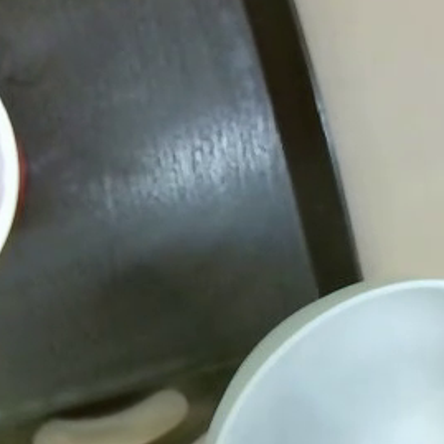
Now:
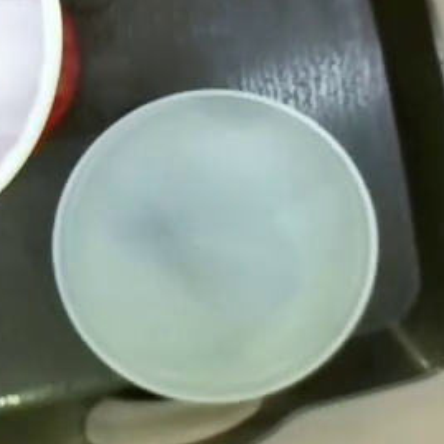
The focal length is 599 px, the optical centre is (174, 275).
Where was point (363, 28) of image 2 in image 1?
[256, 89]
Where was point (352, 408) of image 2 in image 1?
hidden
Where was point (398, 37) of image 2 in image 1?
[287, 94]
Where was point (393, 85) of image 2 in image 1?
[284, 135]
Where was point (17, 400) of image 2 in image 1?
out of view
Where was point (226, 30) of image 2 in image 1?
[142, 96]
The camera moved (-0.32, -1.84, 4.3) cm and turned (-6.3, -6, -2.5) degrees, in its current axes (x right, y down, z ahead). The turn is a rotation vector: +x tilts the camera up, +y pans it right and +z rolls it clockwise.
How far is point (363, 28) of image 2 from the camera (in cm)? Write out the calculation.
Match in image 1: (256, 89)
Lens distortion: too large to triangulate
Estimated depth ≈ 22.3 cm
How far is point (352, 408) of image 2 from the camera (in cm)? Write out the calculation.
Match in image 1: hidden, so can't triangulate
Estimated depth ≈ 28.4 cm
